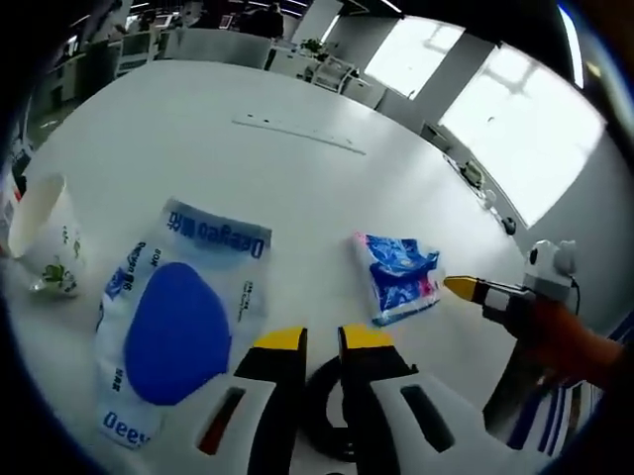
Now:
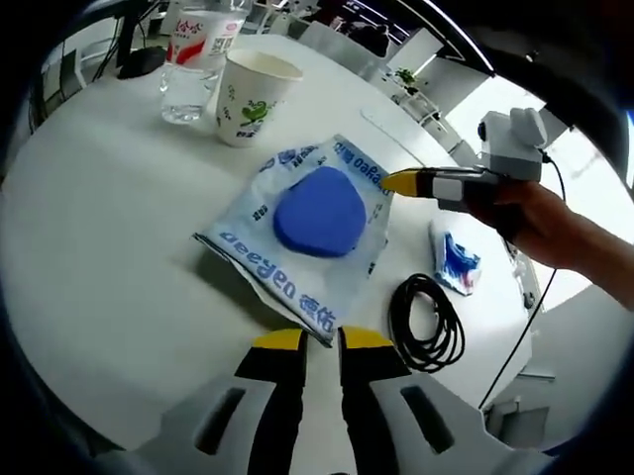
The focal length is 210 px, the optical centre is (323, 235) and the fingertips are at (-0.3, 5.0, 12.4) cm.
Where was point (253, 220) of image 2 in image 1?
[116, 392]
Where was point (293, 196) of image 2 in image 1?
[134, 341]
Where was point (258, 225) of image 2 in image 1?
[122, 393]
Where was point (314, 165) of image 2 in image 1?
[149, 272]
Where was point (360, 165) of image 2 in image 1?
[206, 233]
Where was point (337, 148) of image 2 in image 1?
[173, 223]
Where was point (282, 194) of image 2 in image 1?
[127, 342]
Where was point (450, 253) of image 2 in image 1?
[387, 279]
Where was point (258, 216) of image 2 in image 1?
[117, 386]
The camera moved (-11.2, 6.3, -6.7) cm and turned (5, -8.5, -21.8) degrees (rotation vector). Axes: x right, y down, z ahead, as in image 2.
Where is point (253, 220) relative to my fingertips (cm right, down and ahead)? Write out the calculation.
Same point in image 1: (116, 392)
Lens distortion: too large to triangulate
Estimated depth ≈ 13.6 cm
Right of the camera ≈ -4.7 cm
Down from the camera ≈ -1.0 cm
Offset = (right, down, depth) − fingertips = (-4.7, -1.0, 13.6) − (-0.3, 5.0, 12.4) = (-4.4, -6.0, 1.2) cm
Between the fingers? no
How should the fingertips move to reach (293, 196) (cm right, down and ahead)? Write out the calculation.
Same point in image 1: (134, 341)
Lens distortion: too large to triangulate
Estimated depth ≈ 16.7 cm
Right of the camera = (x − centre x) × depth / focal length = (293 − 323) × 16.7 / 210 = -2.4 cm
Down from the camera = (y − centre y) × depth / focal length = (196 − 235) × 16.7 / 210 = -3.1 cm
Offset = (right, down, depth) − fingertips = (-2.4, -3.1, 16.7) − (-0.3, 5.0, 12.4) = (-2.1, -8.1, 4.3) cm
Between the fingers? no
